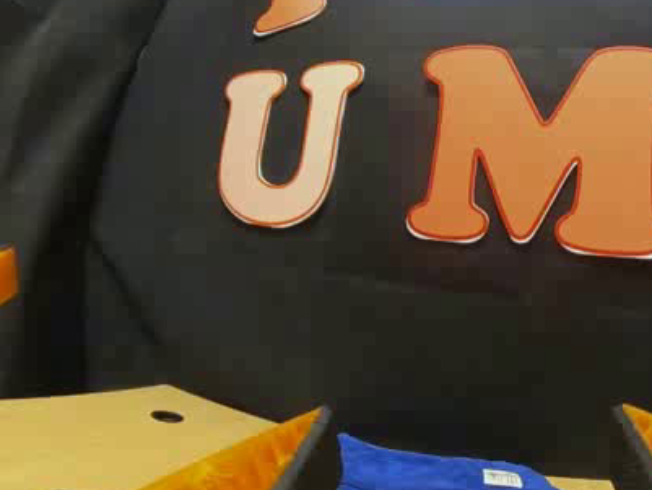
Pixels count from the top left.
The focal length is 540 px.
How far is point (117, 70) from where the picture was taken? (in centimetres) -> 106.9 centimetres
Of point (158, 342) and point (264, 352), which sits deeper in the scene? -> Point (158, 342)
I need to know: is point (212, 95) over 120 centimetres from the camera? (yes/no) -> No
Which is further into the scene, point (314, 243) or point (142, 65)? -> Point (142, 65)
